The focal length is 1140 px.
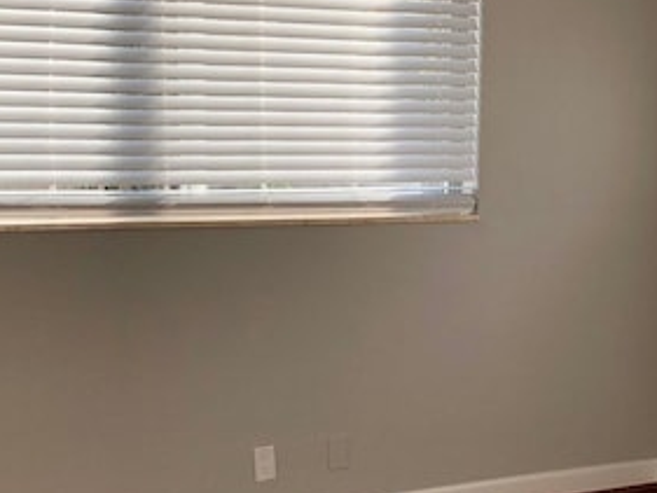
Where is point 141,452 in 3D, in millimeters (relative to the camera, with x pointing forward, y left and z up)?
(3706, 602, -667)

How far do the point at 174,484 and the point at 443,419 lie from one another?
995 millimetres

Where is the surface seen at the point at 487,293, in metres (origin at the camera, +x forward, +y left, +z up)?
(4.12, -0.58, -0.17)

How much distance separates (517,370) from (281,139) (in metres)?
1.25

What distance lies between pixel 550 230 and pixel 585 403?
2.29ft

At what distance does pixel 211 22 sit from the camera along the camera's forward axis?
3.68 m

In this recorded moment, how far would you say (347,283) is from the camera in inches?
154

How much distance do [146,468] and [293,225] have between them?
3.04ft

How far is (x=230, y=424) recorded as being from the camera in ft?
12.5

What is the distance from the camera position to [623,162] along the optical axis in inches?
168

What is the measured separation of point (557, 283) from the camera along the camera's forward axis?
13.9 ft

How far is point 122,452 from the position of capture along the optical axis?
3685mm

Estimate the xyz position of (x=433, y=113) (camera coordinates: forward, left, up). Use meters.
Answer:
(3.99, -0.37, 0.46)

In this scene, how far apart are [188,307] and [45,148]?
66 centimetres

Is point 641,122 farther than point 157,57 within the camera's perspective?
Yes

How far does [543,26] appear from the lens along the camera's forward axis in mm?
4082

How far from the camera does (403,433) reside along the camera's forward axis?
159 inches

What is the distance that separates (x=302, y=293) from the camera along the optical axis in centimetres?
385

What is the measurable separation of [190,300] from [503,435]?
1.32 meters

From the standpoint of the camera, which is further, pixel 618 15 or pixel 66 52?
pixel 618 15
